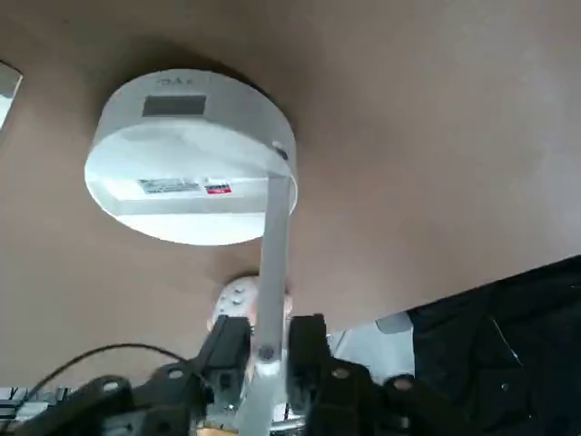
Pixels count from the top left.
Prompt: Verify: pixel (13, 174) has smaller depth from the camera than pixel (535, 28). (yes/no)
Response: no

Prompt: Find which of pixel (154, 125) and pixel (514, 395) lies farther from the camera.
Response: pixel (514, 395)

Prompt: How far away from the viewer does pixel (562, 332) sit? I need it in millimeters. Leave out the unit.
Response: 665

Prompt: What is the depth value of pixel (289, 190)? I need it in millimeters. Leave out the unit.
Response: 186

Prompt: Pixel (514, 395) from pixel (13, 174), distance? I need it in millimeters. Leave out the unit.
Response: 842

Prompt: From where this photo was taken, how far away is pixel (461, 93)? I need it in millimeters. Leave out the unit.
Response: 204

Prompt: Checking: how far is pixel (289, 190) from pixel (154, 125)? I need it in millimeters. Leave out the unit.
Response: 72

